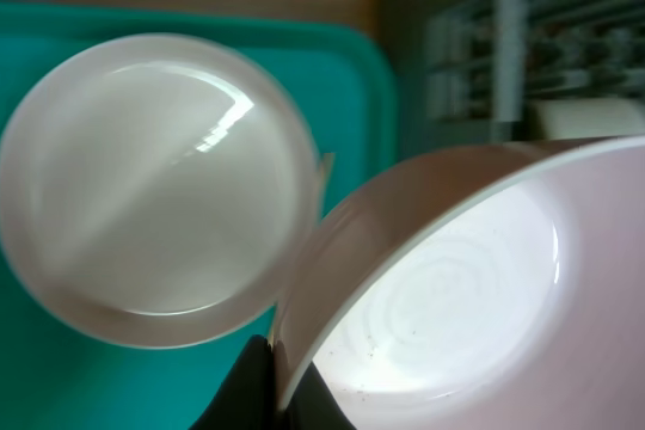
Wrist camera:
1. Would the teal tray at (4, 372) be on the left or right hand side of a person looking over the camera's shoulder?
left
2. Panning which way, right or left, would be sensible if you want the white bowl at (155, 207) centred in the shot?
left
